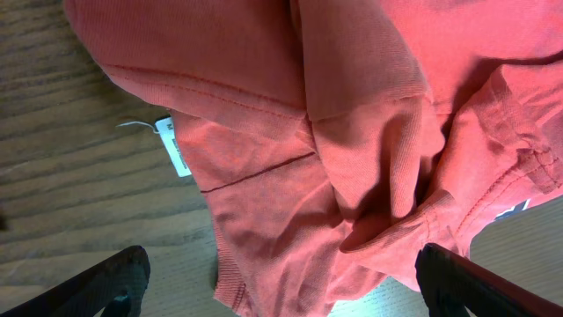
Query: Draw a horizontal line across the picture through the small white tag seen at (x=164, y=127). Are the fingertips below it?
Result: yes
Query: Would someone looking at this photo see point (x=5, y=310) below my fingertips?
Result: yes
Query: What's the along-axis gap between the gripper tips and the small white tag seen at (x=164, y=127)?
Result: about 0.067 m
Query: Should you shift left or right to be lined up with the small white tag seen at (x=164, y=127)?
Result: left
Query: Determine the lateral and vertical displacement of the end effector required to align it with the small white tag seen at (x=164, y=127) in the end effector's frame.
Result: left: 0.060 m, up: 0.022 m
